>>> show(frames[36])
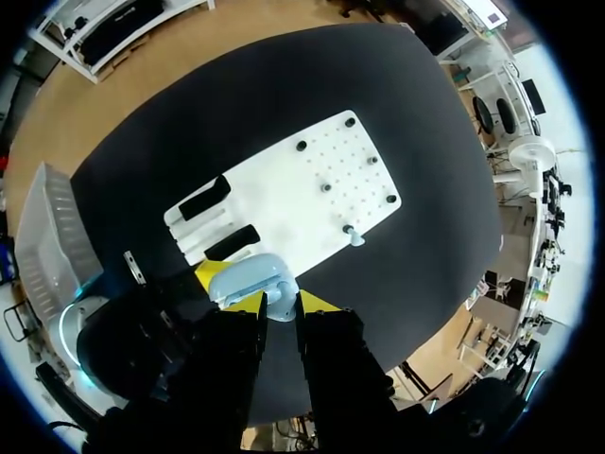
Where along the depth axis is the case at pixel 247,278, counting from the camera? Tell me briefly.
Looks like 10.3 cm.

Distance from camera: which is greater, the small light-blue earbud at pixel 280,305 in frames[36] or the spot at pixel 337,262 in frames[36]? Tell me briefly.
Looks like the spot at pixel 337,262 in frames[36].

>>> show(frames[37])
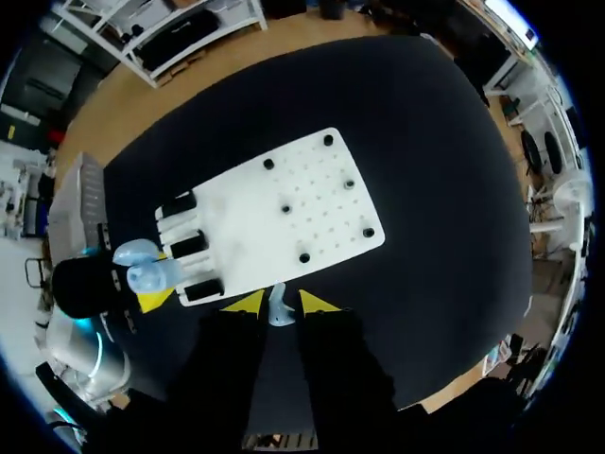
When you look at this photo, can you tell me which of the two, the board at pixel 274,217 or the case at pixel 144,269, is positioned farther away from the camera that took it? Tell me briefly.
That would be the board.

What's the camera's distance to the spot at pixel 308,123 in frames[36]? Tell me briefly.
The spot at pixel 308,123 in frames[36] sits about 24.6 cm away.

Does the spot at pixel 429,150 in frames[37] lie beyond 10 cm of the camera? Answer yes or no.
yes

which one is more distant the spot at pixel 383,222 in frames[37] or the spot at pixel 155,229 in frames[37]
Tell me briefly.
My answer is the spot at pixel 155,229 in frames[37].

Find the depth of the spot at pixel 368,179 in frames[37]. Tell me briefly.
23.3 cm from the camera.

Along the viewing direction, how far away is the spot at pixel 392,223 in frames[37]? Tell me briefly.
Approximately 22.6 cm.

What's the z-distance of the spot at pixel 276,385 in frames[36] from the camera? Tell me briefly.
26.4 cm from the camera.

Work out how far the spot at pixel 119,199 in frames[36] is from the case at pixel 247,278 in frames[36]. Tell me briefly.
They're about 26.2 cm apart.

